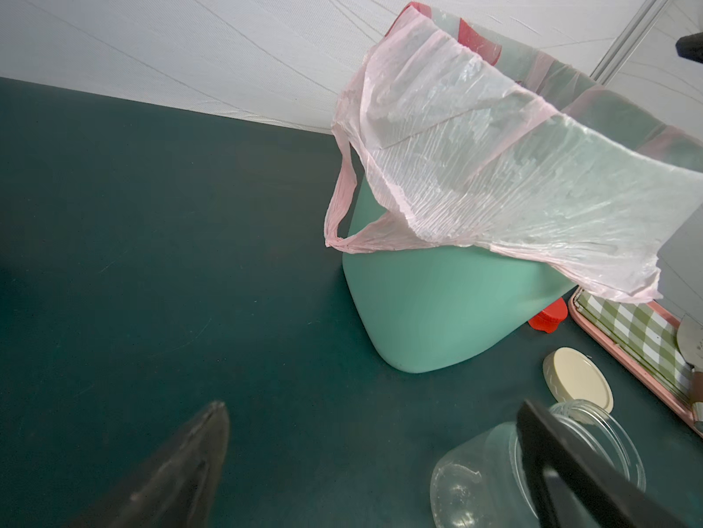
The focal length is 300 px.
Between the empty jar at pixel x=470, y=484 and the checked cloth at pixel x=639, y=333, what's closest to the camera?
empty jar
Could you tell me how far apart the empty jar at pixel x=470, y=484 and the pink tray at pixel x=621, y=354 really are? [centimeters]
33.3
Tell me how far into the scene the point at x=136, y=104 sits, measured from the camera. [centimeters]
48.2
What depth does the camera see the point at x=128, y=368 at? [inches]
10.1
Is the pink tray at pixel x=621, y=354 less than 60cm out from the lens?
yes
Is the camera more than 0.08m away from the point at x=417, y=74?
yes
